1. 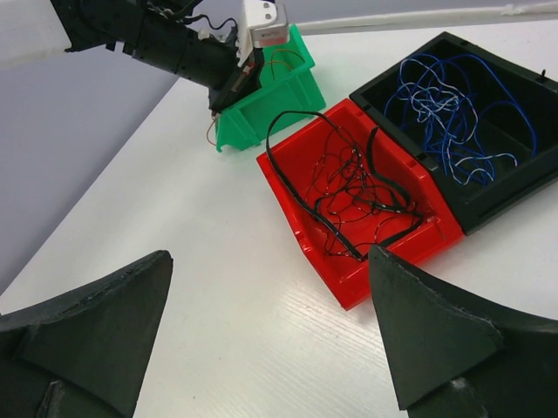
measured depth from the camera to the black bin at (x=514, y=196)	0.282 m
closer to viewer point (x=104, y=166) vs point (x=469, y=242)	Point (x=469, y=242)
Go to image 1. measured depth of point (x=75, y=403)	0.080 m
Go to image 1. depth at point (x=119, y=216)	0.592 m
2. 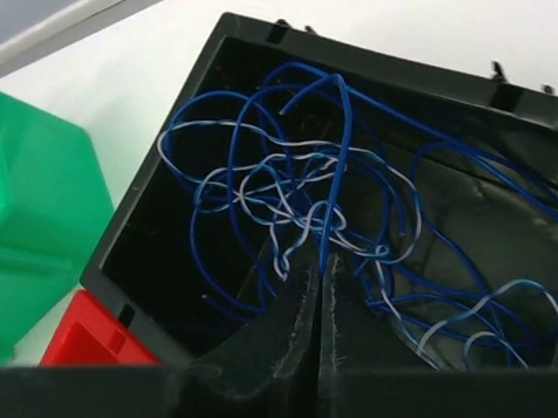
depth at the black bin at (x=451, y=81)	0.145 m
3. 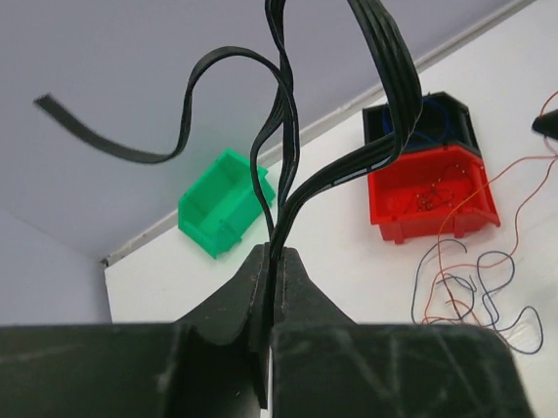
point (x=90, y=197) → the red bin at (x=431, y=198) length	0.613 m
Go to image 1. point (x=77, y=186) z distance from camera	0.703 m
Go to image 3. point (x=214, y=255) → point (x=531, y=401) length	0.505 m
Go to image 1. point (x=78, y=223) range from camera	0.644 m
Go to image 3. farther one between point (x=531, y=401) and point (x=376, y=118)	Point (x=376, y=118)
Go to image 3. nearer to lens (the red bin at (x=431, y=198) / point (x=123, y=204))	The red bin at (x=431, y=198)
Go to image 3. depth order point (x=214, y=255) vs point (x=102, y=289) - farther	Point (x=102, y=289)
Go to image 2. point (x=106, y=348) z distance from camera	0.211 m
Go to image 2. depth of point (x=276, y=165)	0.222 m
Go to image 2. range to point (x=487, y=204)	0.203 m
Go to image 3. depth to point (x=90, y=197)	0.729 m
